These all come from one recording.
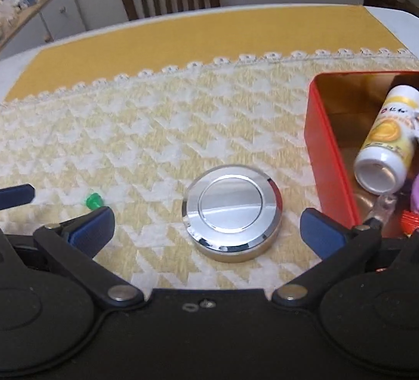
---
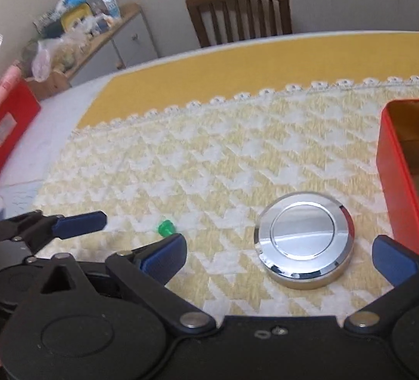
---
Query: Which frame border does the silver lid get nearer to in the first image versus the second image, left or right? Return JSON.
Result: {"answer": "left"}
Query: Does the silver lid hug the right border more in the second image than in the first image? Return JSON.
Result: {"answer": "yes"}
